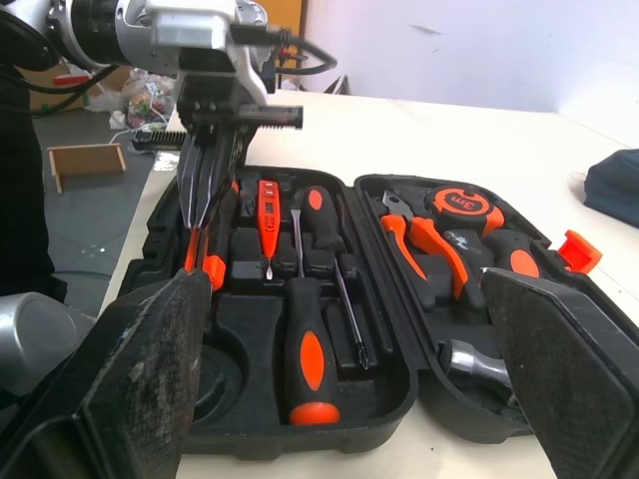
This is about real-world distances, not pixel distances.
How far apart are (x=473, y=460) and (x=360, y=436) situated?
0.196 feet

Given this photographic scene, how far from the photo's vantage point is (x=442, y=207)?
32.2 centimetres

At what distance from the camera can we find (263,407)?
166 mm

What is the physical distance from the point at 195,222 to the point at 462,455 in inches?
7.51

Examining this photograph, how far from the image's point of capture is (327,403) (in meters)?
0.168

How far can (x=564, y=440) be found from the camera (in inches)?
2.67

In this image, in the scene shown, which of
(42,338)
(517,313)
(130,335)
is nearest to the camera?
(130,335)

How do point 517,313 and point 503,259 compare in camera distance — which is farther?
point 503,259

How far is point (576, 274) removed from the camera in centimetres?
26.3

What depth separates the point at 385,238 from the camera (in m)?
0.272

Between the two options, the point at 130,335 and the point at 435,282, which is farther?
the point at 435,282

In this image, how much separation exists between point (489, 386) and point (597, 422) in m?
0.144

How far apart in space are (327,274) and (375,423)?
104mm

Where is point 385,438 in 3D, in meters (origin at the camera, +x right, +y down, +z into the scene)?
(0.028, 0.084, 0.166)

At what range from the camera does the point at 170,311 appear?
0.073m

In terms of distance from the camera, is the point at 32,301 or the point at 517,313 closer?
the point at 517,313

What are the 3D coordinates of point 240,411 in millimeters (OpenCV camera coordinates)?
(-34, 71, 163)

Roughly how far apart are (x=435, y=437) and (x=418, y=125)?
0.525 meters

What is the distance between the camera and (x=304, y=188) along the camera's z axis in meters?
0.341

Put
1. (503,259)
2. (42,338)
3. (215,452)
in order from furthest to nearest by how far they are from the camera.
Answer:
(42,338), (503,259), (215,452)

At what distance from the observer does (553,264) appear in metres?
0.270

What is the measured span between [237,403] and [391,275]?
12.1cm

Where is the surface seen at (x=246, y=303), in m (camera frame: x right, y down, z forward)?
(-0.041, 0.035, 0.215)
